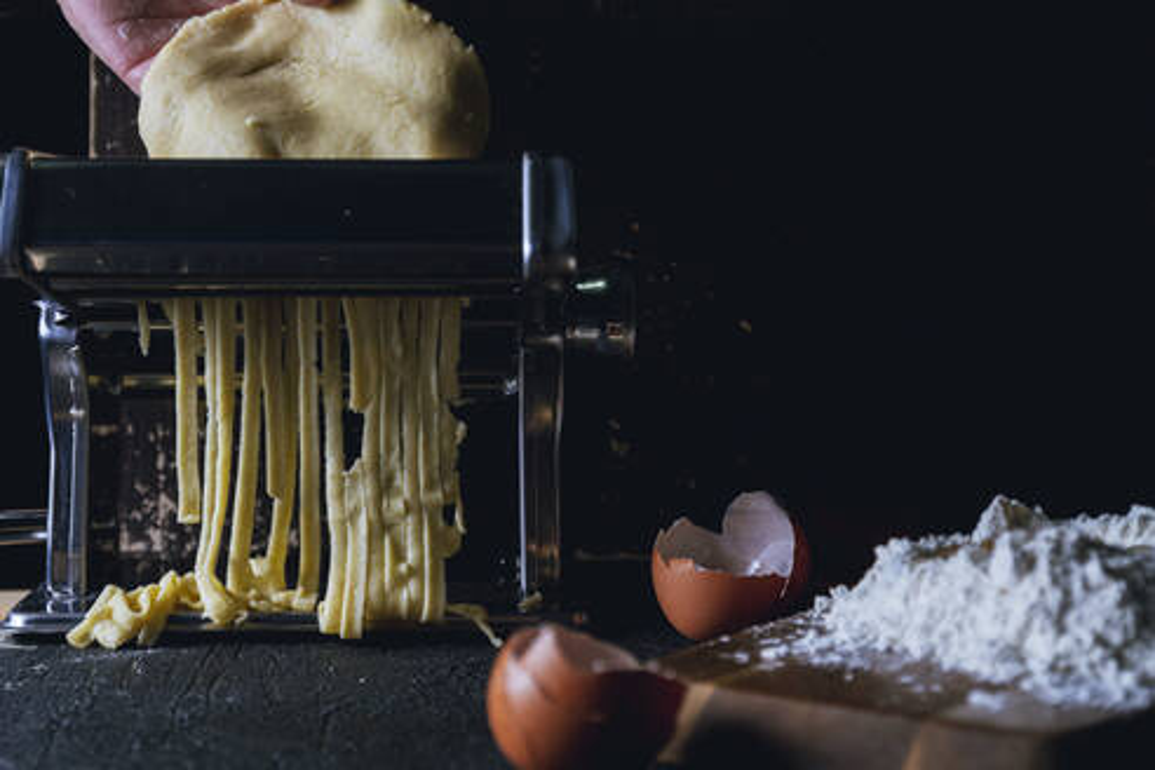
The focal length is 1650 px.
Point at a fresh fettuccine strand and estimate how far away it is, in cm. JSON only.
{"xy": [334, 468], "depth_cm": 53.5}
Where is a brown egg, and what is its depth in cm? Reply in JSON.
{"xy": [731, 569], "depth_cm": 55.6}
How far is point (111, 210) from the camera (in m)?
0.48
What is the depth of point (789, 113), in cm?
64.2
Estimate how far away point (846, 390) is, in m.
0.65
